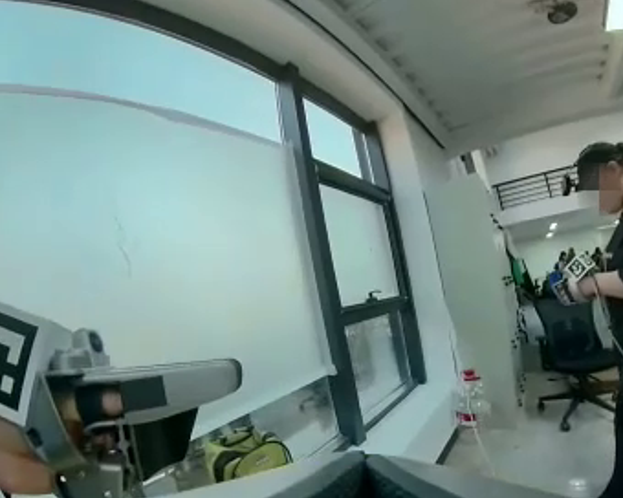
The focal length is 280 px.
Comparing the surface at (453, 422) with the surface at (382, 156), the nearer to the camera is the surface at (453, 422).
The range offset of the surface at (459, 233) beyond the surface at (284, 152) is 0.23 metres.
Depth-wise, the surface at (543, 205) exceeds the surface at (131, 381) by 5.40 metres.
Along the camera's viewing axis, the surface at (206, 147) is 1.20 metres out.
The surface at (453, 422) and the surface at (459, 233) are 1.32 metres apart.
